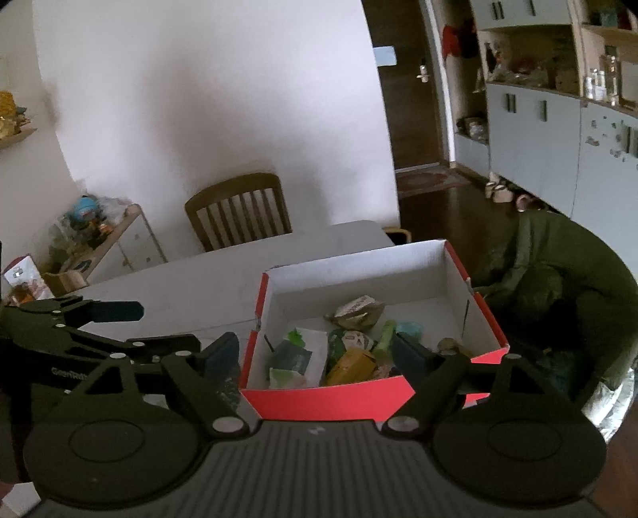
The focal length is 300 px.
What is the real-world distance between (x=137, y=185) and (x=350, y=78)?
1133 mm

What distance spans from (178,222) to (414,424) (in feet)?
5.094

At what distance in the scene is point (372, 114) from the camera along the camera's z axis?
1.223m

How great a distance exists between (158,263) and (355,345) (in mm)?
1371

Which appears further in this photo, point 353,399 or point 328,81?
point 328,81

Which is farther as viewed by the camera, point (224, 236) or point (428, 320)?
point (224, 236)

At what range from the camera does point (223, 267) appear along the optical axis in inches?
27.30

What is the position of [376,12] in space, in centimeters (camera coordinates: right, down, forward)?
(57.0, -238.8, 204.6)

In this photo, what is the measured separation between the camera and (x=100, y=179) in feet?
3.927

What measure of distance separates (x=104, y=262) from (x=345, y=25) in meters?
1.398

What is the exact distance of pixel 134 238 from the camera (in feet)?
4.007

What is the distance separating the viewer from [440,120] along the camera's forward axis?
2658mm

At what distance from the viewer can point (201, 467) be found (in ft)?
0.131

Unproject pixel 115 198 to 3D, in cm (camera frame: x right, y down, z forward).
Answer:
(-104.9, -33.5, 126.9)

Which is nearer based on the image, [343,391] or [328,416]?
[343,391]

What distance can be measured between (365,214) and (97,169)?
4.699ft

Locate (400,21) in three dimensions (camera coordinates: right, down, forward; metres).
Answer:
(0.816, -2.355, 2.104)

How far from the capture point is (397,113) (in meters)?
2.659

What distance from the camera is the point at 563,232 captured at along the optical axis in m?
0.480

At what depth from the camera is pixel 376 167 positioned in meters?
1.374

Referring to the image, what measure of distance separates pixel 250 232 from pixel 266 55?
820 millimetres

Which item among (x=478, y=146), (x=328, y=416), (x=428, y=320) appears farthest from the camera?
(x=478, y=146)

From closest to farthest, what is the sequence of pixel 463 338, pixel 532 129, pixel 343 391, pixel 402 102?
pixel 343 391 < pixel 463 338 < pixel 532 129 < pixel 402 102
